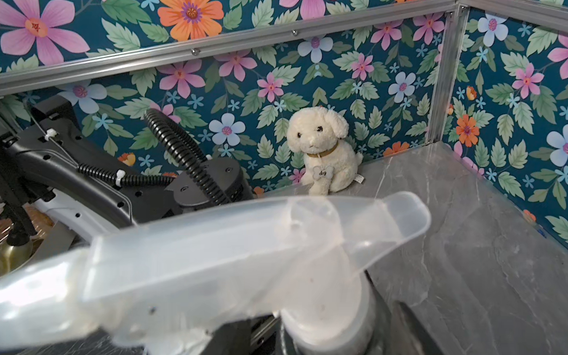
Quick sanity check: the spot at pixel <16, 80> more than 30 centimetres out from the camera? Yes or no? Yes
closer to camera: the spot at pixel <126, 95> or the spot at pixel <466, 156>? The spot at pixel <126, 95>
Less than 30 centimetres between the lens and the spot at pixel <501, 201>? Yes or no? No
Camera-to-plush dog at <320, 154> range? Approximately 71.0 centimetres
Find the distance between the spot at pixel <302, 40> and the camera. Approximately 63.6 centimetres
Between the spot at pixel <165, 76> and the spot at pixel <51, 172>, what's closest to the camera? The spot at pixel <51, 172>
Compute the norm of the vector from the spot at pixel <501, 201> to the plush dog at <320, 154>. Approximately 46.3 centimetres
